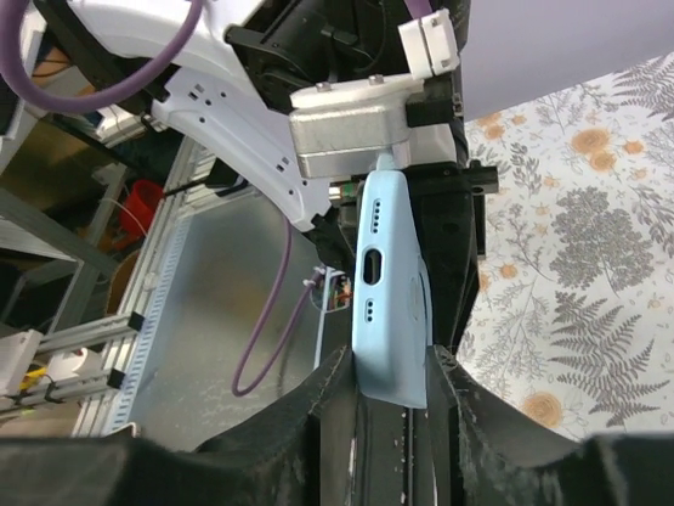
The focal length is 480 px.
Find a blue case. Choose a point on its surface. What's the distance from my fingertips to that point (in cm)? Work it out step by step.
Where the fingertips would meet: pixel (387, 359), depth ≈ 14.9 cm
Blue case: pixel (392, 303), depth ≈ 14.8 cm
Forward = object depth - fingertip depth = 14.8 - 14.9 = -0.1 cm
Right of the fingertips ≈ 0.2 cm
Down from the fingertips ≈ -1.7 cm
Straight-line distance = √(forward² + right² + down²) = √((-0.1)² + 0.2² + (-1.7)²) = 1.7 cm
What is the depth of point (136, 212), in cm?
253.8
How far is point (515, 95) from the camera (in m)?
0.758
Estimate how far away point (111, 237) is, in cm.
246.1
